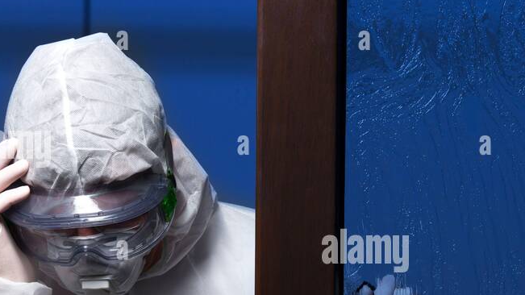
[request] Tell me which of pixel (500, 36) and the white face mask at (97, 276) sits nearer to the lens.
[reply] Pixel (500, 36).
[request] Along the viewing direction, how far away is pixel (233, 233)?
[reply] Roughly 1.70 m.
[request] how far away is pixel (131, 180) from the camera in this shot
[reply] Roughly 1.51 m.
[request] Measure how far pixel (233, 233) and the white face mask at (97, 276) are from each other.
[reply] Roughly 0.24 m.
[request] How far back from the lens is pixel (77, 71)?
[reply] Roughly 1.52 m.
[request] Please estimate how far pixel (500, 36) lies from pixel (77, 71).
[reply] Roughly 0.52 m.
